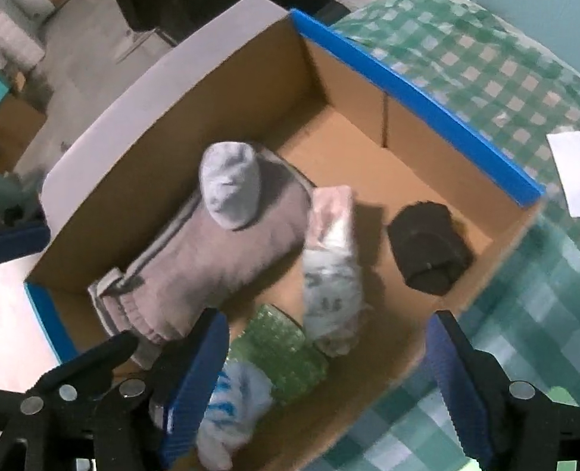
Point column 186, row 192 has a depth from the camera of 32.3 cm.
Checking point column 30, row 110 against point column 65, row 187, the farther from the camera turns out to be point column 30, row 110.
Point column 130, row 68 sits 143.9 cm from the camera.
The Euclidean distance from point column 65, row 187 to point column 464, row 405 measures 46.2 cm.
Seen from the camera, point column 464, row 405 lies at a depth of 7.7 cm.
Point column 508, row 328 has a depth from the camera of 25.5 cm.
